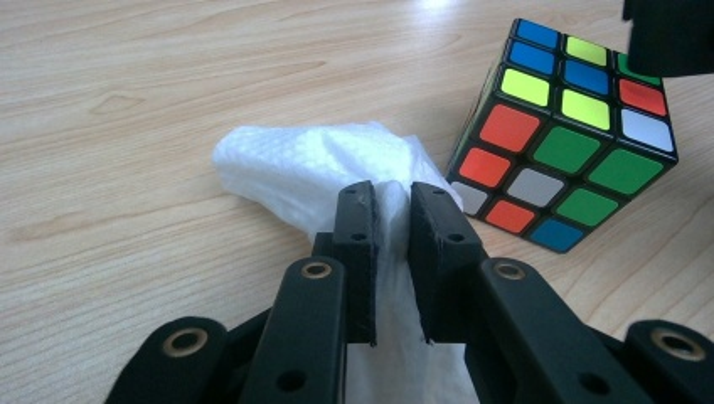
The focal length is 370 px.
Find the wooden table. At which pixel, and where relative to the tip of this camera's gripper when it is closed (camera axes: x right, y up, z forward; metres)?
(127, 101), offset (-0.113, 0.053, 0.050)

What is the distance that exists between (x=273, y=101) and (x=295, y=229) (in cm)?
7.3

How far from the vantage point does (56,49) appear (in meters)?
0.18

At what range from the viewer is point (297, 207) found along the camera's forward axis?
4.29 inches

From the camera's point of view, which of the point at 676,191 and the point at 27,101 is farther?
the point at 676,191

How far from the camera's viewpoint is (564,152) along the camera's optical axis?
112mm

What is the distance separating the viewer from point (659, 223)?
0.17 metres

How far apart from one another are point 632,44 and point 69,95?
21.7 cm

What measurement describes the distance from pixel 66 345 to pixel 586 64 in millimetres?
186

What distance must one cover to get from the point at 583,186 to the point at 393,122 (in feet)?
0.29

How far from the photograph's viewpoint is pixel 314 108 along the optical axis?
0.18m

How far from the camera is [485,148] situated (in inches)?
4.68

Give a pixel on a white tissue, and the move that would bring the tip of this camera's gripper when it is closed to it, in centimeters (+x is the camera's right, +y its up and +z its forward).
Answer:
(310,169), offset (-2.2, 1.6, -1.5)

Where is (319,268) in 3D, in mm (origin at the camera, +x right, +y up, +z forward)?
(-7, -13, 70)

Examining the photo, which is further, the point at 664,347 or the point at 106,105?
the point at 106,105

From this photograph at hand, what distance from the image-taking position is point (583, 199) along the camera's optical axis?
12.2 centimetres

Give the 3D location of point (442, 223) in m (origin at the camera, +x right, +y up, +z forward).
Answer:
(0.019, -0.004, 0.080)

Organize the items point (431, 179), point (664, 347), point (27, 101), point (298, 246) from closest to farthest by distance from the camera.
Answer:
point (664, 347) → point (431, 179) → point (298, 246) → point (27, 101)

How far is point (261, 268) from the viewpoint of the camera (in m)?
0.13
